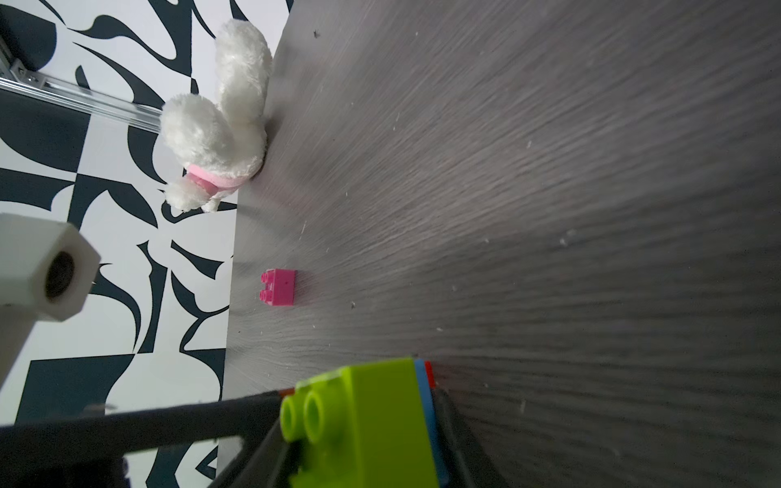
<question>Operator question: is the pink brick to the gripper's left in this view?</question>
<answer>yes</answer>
